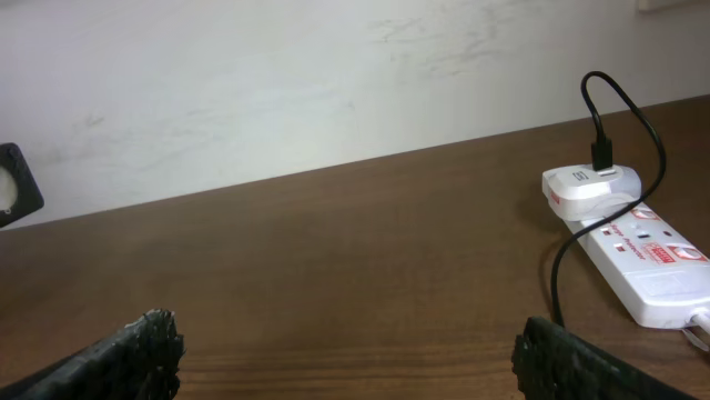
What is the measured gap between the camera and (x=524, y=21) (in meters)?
0.508

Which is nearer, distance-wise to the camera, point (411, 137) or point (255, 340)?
point (255, 340)

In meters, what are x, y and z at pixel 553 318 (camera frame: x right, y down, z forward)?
(0.156, 0.093, 0.278)

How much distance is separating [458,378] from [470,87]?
0.441 m

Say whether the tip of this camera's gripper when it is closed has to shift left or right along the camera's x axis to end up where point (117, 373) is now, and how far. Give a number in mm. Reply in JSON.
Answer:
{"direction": "left", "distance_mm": 47}

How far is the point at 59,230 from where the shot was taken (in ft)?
2.304

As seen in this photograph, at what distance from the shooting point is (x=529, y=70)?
53.9cm

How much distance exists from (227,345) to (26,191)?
9.84 inches

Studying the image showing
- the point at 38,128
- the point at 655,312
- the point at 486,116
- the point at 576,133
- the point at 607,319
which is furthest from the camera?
the point at 38,128

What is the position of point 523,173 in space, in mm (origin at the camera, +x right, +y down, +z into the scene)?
(224, -33, 470)

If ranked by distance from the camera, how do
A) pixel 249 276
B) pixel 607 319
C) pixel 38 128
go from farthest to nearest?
pixel 38 128, pixel 249 276, pixel 607 319

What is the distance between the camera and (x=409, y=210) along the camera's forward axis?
1.513 feet

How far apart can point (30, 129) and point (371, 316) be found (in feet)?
2.376

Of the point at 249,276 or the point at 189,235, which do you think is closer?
the point at 249,276

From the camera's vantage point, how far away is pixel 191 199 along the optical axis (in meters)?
0.670

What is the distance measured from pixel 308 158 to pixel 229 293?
0.302 metres

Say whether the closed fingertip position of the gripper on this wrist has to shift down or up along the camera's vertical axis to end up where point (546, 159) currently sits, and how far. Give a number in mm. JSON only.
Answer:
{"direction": "up", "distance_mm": 88}

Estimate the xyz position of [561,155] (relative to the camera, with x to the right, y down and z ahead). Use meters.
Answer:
(0.286, -0.060, 0.488)

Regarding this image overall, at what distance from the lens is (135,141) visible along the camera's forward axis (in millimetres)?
647

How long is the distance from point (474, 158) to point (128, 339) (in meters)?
0.527

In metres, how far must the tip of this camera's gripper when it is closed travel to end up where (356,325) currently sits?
0.238

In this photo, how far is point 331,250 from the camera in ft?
1.399

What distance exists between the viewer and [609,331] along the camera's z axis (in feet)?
0.847

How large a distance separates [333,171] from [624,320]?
1.481 ft

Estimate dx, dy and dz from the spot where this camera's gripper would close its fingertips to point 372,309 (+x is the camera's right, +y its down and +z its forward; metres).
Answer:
(0.019, 0.067, 0.236)

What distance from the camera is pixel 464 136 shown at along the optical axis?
23.56 inches
